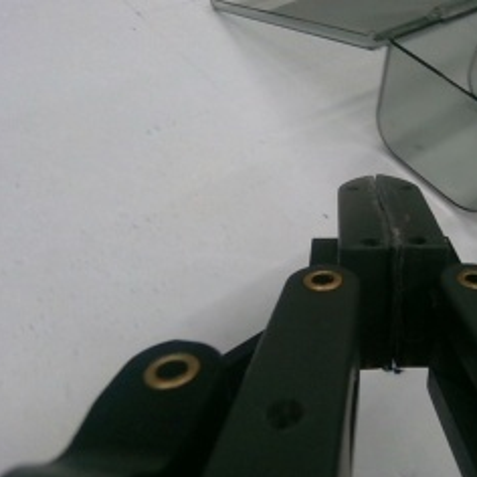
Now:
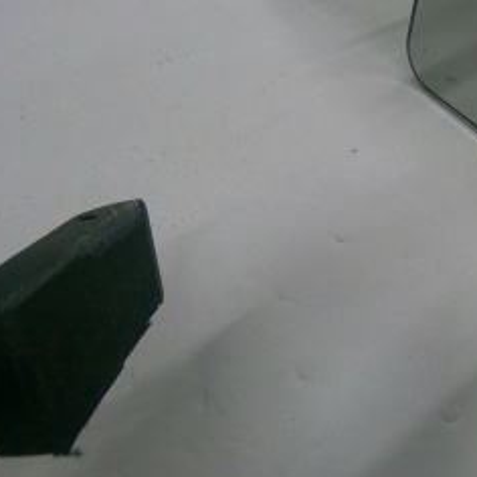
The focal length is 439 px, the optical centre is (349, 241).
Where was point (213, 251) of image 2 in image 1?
[191, 314]
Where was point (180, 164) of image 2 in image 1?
[164, 230]
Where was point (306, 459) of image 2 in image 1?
out of view
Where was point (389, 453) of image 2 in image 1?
out of view
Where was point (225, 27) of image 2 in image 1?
[210, 96]
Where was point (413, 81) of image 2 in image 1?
[382, 148]
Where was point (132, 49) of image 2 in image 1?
[123, 118]
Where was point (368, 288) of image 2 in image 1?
hidden
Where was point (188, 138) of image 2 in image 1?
[172, 204]
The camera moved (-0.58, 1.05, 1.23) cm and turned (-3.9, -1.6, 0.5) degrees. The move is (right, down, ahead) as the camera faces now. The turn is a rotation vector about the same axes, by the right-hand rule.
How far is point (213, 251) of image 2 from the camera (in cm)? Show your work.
In image 1: (191, 314)
Lens distortion: small
With the camera's turn undone = (191, 314) rotated by (3.9, 1.6, -0.5) degrees = (207, 284)
Shift in y = 284 - 251 = 33 px
Pixels from centre = 284 - 241 = 43 px
Depth = (focal length * move down - pixels from centre * move ahead) / shift = (439 * 1.05 - 43 * 1.23) / 33 = (460.95 - 52.89) / 33 = 408.06 / 33 = 12.4 cm
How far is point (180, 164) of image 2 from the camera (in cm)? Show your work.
In image 1: (164, 230)
Lens distortion: small
With the camera's turn undone = (164, 230) rotated by (3.9, 1.6, -0.5) degrees = (177, 202)
Shift in y = 202 - 164 = 38 px
Pixels from centre = 202 - 241 = -39 px
Depth = (focal length * move down - pixels from centre * move ahead) / shift = (439 * 1.05 - (-39) * 1.23) / 38 = (460.95 - (-47.97)) / 38 = 508.92 / 38 = 13.4 cm
